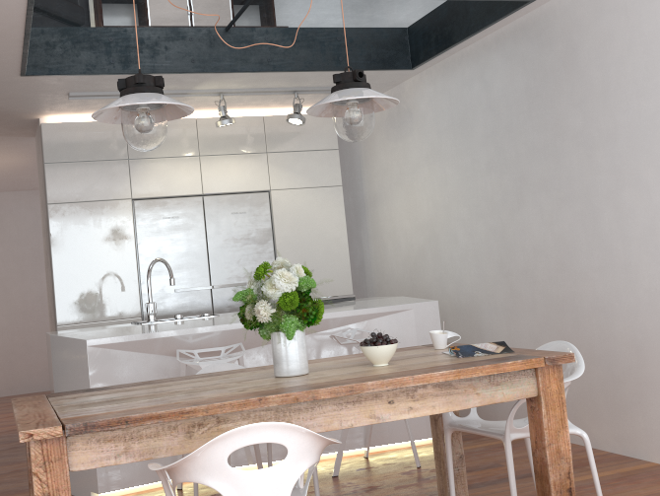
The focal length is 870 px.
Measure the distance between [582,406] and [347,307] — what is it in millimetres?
1472

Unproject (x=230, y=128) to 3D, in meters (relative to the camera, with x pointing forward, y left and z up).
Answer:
(7.02, 0.81, 0.97)

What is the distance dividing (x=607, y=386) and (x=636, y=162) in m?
1.22

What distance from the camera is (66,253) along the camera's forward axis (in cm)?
650

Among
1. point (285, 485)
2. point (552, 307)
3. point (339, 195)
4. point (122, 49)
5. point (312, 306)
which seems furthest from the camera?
point (339, 195)

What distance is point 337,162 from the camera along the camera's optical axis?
7335 mm

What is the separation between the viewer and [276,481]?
246 cm

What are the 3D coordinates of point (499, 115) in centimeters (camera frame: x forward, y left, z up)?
(551, -107, 83)

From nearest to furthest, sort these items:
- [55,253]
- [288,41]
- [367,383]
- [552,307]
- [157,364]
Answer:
[367,383] → [157,364] → [552,307] → [288,41] → [55,253]

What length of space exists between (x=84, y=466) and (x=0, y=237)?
8.75 m

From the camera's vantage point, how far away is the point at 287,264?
3290mm

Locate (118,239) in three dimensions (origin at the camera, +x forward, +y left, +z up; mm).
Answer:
(6641, 1622, 68)

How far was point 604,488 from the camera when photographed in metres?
4.10

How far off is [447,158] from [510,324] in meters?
1.29

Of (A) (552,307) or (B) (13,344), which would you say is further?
(B) (13,344)

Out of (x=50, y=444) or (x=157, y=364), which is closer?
(x=50, y=444)

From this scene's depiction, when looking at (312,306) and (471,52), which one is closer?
(312,306)

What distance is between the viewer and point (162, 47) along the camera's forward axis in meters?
5.61

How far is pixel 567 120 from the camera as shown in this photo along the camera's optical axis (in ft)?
16.1

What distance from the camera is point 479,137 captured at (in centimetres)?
576

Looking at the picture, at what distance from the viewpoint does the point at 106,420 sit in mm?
2573

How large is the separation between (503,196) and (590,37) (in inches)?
48.4

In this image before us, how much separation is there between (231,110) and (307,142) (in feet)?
2.23
